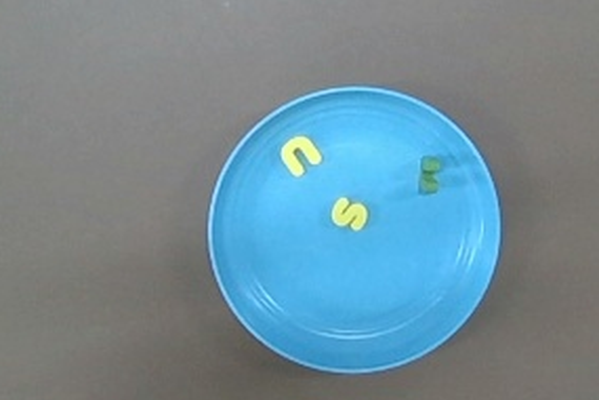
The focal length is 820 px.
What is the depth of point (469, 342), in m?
0.59
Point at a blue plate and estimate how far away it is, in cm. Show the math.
Position in the image: (356, 205)
Edge pixels: (209, 229), (499, 229)
Apparent size = 499 − 209 = 290 px
True size ≈ 19.6 cm
Distance from the camera = focal length × true size ÷ apparent size = 820 × 19.6 ÷ 290 = 55.4 cm
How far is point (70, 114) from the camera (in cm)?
55.4
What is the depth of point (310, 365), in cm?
56.0
